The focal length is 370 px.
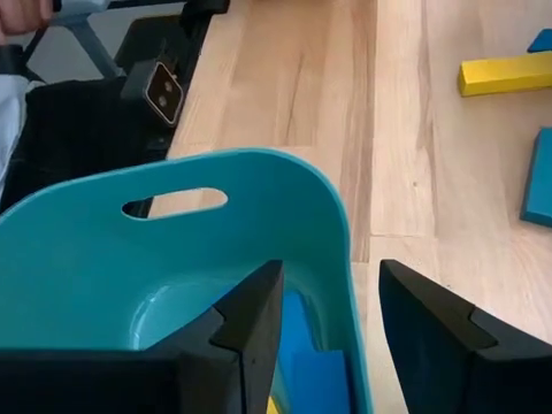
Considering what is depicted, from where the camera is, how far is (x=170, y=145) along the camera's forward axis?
1.168ft

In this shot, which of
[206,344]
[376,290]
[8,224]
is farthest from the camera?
[376,290]

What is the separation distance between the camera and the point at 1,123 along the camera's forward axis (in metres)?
0.57

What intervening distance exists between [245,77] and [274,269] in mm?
315

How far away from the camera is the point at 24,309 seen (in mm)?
204

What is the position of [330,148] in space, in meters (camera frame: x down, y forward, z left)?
(-0.049, 0.312, -0.046)

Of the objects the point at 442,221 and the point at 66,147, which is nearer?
the point at 442,221

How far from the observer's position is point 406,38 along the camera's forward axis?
1.138 ft

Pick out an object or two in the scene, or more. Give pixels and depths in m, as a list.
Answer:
- teal bin (167,247): 0.246 m

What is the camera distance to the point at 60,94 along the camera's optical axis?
641 mm

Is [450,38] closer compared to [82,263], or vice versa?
[82,263]

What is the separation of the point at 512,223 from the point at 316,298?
14.4 cm

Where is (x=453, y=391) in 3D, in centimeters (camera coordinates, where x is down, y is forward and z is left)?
(3.2, 6.2, -3.1)

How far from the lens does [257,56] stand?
15.13 inches

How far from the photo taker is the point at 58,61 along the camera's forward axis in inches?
65.77

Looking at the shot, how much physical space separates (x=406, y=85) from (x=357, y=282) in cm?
18.2

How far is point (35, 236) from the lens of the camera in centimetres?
20.2

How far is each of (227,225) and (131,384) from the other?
0.619 feet
